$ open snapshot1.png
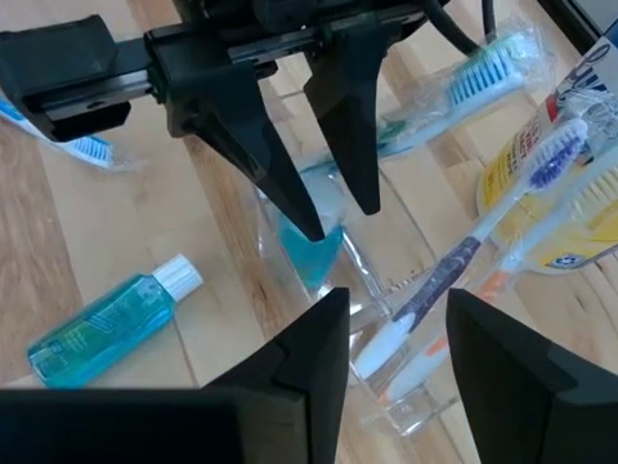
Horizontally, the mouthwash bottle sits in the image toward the left.
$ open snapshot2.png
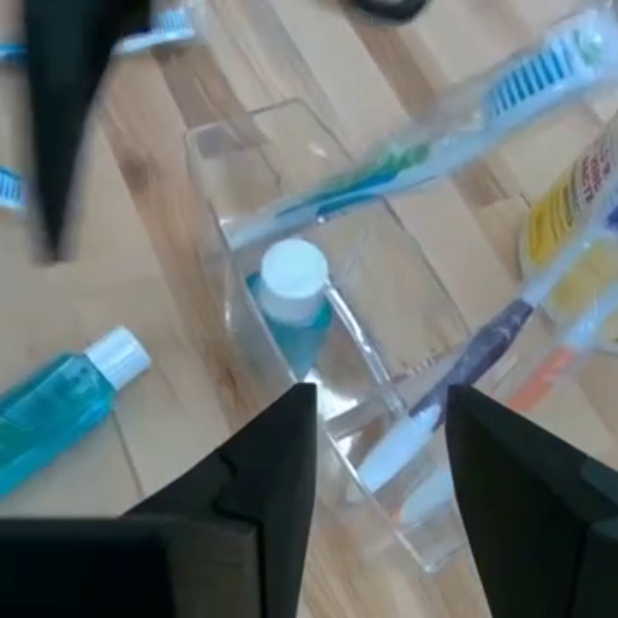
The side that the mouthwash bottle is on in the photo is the left.
